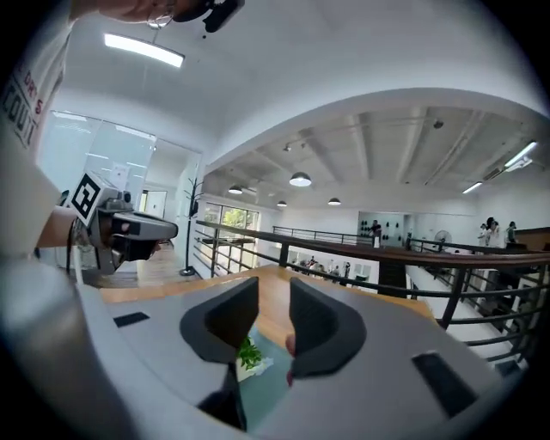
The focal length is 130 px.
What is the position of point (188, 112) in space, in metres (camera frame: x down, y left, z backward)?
(-2.170, 1.814, -1.949)

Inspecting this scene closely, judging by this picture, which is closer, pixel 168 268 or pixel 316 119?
pixel 316 119

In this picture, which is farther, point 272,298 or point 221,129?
point 221,129

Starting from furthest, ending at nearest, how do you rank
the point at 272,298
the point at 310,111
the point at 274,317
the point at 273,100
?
the point at 273,100 > the point at 310,111 > the point at 272,298 > the point at 274,317

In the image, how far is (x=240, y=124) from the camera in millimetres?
1919

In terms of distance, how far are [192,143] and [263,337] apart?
10.191ft

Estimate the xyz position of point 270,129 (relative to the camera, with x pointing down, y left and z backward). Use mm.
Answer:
(-1037, 70, -1372)

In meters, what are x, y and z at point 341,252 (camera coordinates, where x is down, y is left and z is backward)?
(0.231, -0.425, -0.778)

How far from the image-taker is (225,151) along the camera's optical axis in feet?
6.68

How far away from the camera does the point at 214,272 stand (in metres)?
1.88

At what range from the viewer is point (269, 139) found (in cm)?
156.7

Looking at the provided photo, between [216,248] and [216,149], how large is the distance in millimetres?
1974

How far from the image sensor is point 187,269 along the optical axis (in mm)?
2079

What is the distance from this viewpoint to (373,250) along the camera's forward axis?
0.67 meters

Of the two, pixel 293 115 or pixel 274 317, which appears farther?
pixel 293 115

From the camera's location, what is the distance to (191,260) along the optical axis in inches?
86.97

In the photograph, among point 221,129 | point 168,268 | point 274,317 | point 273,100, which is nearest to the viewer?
point 274,317

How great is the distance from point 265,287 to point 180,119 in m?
3.21

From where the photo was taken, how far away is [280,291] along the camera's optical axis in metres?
0.55

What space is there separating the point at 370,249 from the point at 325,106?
1.25 meters

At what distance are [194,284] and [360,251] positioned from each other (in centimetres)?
91.9

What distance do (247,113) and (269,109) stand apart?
2.205ft

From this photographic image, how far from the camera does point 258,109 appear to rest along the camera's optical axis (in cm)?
164.2
